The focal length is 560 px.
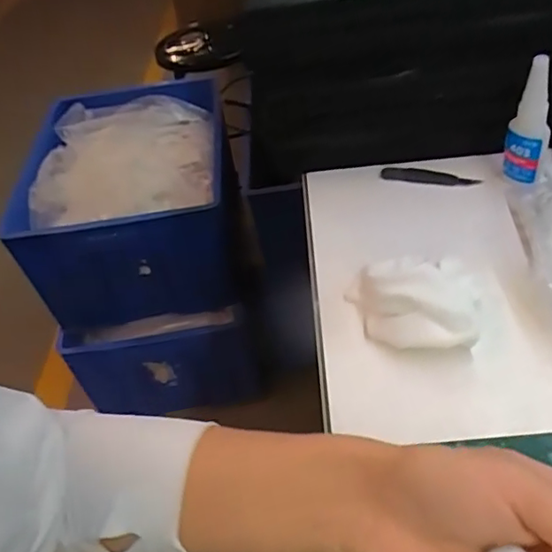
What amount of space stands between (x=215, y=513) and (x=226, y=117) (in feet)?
3.375

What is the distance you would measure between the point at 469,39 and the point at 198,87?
0.911 meters

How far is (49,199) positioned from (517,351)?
1.037 m

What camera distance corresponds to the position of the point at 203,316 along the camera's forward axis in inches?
46.04

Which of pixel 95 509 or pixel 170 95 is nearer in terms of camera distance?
pixel 95 509

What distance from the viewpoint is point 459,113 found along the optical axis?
47.2cm

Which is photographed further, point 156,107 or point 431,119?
point 156,107

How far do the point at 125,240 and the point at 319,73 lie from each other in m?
0.650

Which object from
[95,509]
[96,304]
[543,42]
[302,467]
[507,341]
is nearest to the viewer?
[302,467]

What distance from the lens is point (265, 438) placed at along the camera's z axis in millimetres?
292

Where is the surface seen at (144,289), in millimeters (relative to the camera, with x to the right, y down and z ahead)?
(-262, 27, 1125)

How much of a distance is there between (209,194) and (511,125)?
780 millimetres

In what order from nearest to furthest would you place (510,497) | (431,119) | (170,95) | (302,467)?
(510,497) < (302,467) < (431,119) < (170,95)

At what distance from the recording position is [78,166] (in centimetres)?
111.4

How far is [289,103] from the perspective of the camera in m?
0.472

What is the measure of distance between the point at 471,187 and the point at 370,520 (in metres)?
0.327

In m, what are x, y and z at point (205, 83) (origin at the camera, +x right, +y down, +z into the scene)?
(-0.158, -0.433, 1.257)

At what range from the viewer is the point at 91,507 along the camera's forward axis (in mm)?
307

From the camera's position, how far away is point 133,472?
1.022ft

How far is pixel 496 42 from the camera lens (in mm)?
435

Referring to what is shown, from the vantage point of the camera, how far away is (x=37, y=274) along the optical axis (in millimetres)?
1071

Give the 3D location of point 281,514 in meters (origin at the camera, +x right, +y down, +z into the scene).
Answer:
(0.003, 0.112, 0.265)
